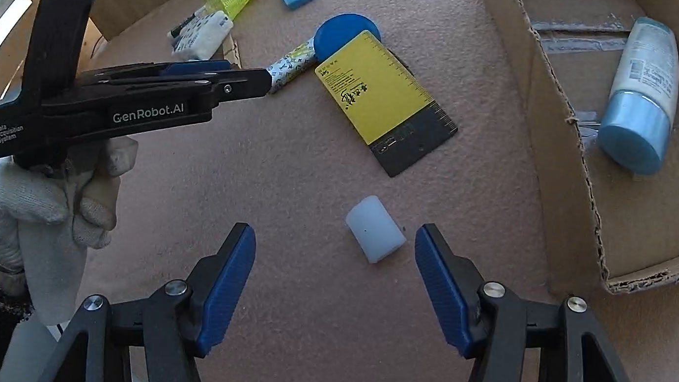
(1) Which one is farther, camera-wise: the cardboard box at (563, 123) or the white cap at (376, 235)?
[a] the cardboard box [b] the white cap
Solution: [b]
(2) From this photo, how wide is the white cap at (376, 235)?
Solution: 2.1 cm
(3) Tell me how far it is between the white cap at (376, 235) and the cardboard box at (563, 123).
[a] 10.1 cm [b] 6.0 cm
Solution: [a]
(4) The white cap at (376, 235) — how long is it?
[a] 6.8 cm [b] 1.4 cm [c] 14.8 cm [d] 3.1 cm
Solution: [d]
